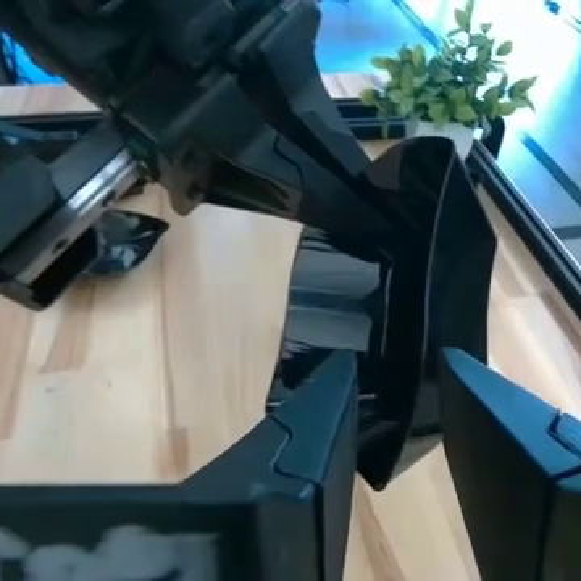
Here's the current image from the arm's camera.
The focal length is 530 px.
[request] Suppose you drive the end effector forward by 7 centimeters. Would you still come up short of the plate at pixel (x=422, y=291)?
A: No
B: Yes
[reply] A
